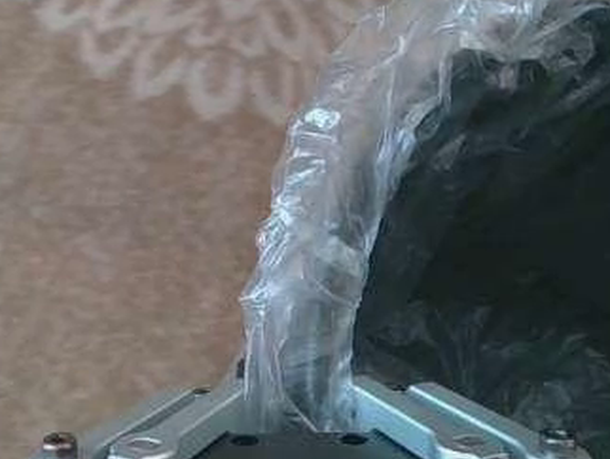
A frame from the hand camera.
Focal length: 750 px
Question: 20cm — is point <0, 348> closer than that to the camera?
A. No
B. Yes
Answer: A.

Question: 60cm — is point <23, 423> closer than that to the camera?
A. Yes
B. No
Answer: A.

Question: 37cm — is point <169, 268> closer than that to the camera?
A. No
B. Yes
Answer: A.

